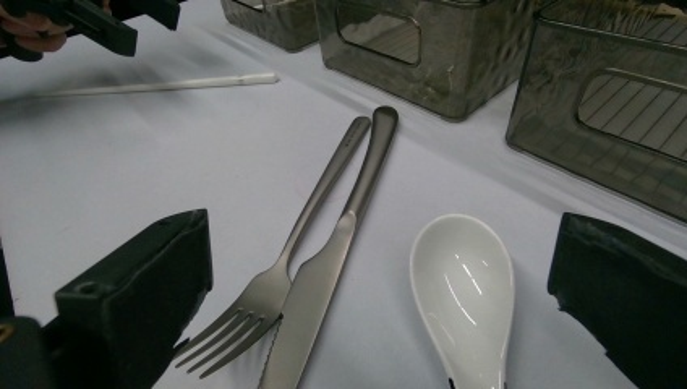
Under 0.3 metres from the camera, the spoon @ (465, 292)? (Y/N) Y
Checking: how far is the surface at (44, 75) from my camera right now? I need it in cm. roughly 39.0 centimetres
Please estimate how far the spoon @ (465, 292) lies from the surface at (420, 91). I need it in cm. roughly 15.1 centimetres
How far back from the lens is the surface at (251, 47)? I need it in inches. roughly 14.6 inches
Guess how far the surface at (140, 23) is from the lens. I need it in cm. roughly 47.7 centimetres
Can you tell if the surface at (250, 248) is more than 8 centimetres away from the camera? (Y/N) Y
